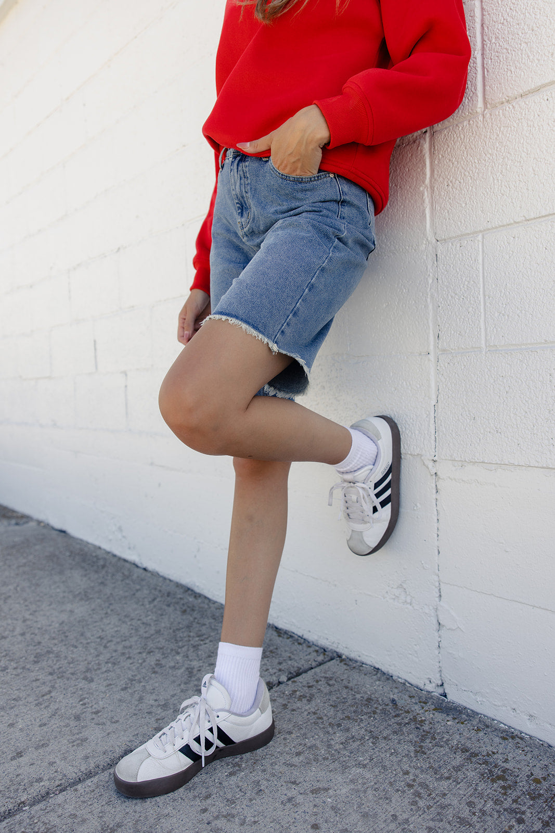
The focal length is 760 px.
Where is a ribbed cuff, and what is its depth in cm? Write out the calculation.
Position in the image: (347, 117)
Opposite edges: (335, 96), (363, 144)
Size in pixels = √((363 − 335)² + (144 − 96)²) = 56 px
Actual size ≈ 7.4 cm
Distance = focal length × actual size ÷ size in pixels = 760 × 7.4 ÷ 56 = 100.4 cm
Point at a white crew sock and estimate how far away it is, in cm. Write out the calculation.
Position in the image: (239, 674)
Opposite edges: (234, 645), (244, 713)
Size in pixels = √((244 − 234)² + (713 − 645)²) = 69 px
Actual size ≈ 10.3 cm
Distance = focal length × actual size ÷ size in pixels = 760 × 10.3 ÷ 69 = 113.4 cm
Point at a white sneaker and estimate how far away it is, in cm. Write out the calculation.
Position in the image: (195, 741)
Opposite edges: (117, 787), (269, 697)
Size in pixels = √((269 − 117)² + (787 − 697)²) = 177 px
Actual size ≈ 25.3 cm
Distance = focal length × actual size ÷ size in pixels = 760 × 25.3 ÷ 177 = 108.6 cm
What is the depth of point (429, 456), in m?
1.25
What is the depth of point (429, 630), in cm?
125.3
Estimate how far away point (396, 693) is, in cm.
126.5
